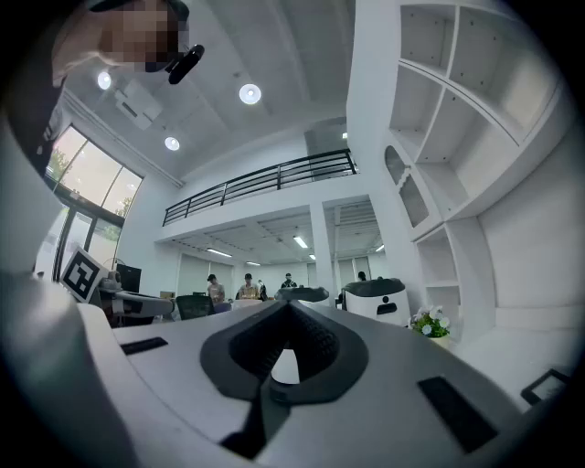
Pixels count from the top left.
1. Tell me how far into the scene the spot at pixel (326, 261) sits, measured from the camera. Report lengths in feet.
6.2 feet
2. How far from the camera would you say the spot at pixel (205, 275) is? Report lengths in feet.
18.4 feet
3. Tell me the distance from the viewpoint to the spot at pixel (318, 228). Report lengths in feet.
6.9 feet
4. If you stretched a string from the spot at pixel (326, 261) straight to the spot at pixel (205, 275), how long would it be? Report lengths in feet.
20.0 feet
